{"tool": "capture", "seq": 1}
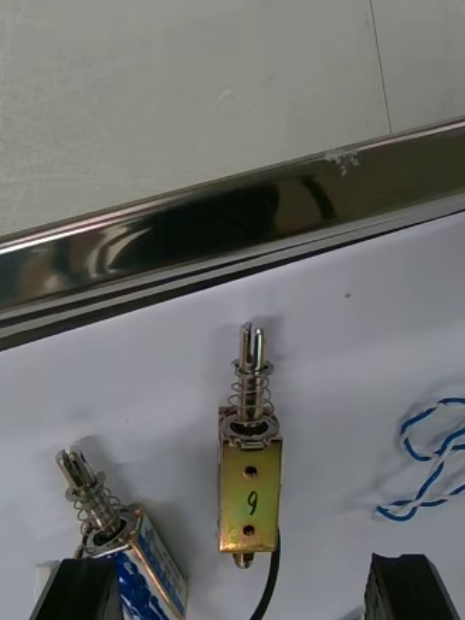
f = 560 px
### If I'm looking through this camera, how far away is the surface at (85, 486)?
Roughly 128 millimetres

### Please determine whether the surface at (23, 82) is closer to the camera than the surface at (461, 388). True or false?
True

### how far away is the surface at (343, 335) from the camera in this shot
Roughly 129 millimetres

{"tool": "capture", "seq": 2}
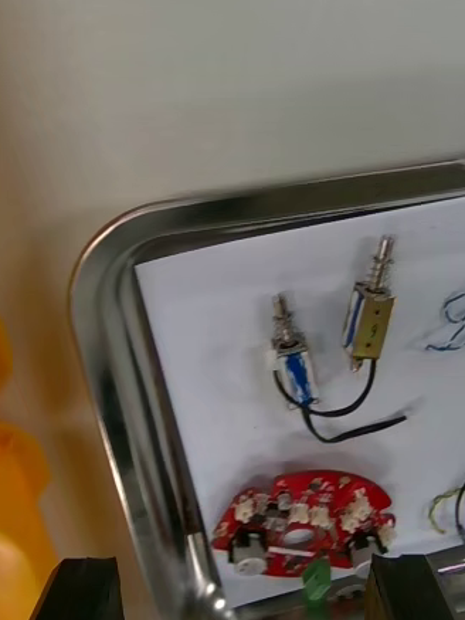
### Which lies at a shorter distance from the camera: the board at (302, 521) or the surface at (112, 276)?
The surface at (112, 276)

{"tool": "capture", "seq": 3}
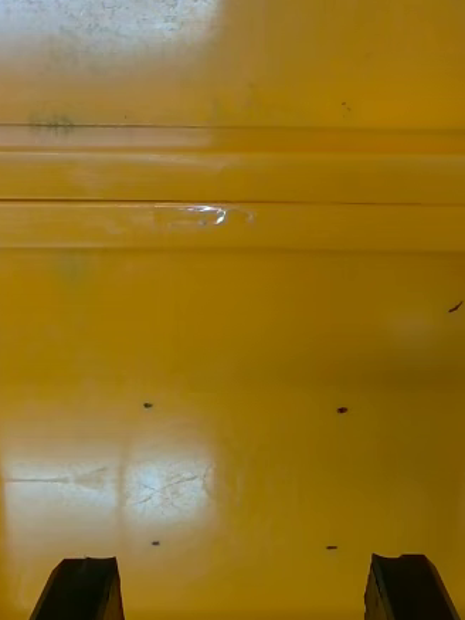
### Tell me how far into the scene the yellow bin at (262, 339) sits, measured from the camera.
Roughly 258 millimetres

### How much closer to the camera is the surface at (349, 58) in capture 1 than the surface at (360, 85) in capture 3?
108 millimetres

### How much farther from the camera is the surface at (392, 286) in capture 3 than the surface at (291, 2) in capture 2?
53 millimetres

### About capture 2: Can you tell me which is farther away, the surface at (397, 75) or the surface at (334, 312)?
The surface at (334, 312)

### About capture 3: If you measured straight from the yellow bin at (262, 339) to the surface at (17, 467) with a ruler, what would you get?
Roughly 143 millimetres

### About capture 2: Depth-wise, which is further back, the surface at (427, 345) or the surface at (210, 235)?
The surface at (427, 345)

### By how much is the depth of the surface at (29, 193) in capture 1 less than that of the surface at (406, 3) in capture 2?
84 millimetres

